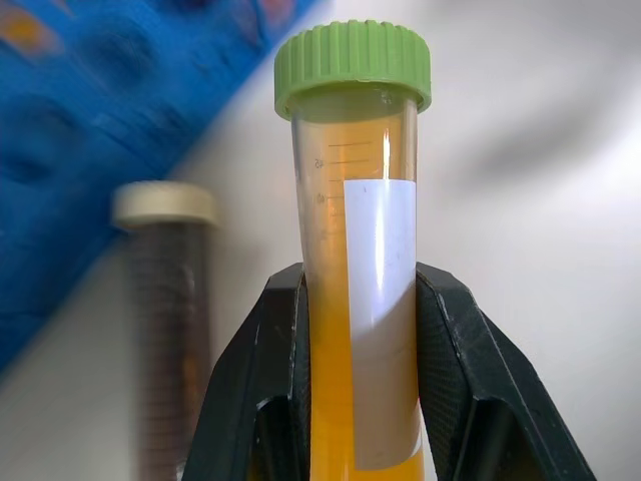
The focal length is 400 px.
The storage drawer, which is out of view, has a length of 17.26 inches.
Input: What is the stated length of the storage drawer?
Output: 17.26 inches
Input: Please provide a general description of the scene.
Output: Two black gripper jaws hold a clear tube with a green ribbed cap, orange contents and a blank white label above a pale surface. A blurred dark tube with a cream cap lies to the left, and a blurred blue object occupies the upper left corner.
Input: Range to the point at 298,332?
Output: 2.8 in
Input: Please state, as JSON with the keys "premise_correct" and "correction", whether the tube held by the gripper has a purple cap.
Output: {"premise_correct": false, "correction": "The cap of the held tube is green, not purple."}
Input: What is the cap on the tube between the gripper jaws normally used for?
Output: It is normally used to seal the tube so that its contents do not spill or become contaminated.
